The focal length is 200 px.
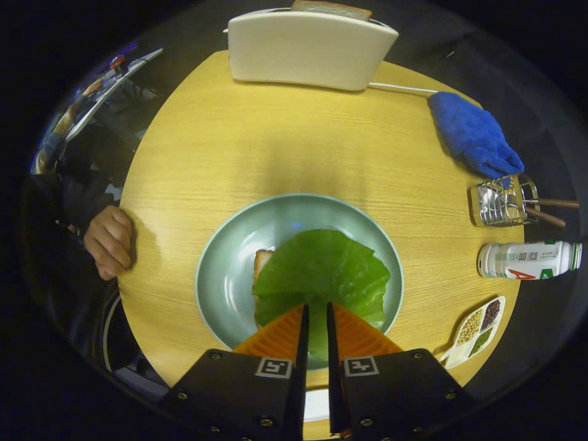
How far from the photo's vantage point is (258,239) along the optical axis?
195mm

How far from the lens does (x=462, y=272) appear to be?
204 mm

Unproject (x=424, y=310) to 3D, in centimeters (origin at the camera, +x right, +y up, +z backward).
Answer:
(16.5, -13.3, -19.4)

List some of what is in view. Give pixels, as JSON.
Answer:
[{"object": "dark sleeve", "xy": [66, 203]}]

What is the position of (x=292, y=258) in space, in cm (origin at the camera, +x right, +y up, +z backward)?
(-0.2, -3.5, -16.0)

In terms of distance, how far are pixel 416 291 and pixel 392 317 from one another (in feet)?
0.203

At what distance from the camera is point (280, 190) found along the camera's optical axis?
0.217 m

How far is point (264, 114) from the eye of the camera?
0.228 metres

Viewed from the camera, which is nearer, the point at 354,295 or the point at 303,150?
the point at 354,295

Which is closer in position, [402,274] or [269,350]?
[269,350]

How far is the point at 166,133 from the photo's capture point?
0.741ft

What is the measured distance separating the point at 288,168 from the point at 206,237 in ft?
0.415

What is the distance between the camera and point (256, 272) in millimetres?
178

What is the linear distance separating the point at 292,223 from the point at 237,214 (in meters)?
0.055

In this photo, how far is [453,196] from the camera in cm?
21.9

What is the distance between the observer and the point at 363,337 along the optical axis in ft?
0.279

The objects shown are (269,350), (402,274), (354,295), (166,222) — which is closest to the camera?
(269,350)

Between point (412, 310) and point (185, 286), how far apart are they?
0.275m
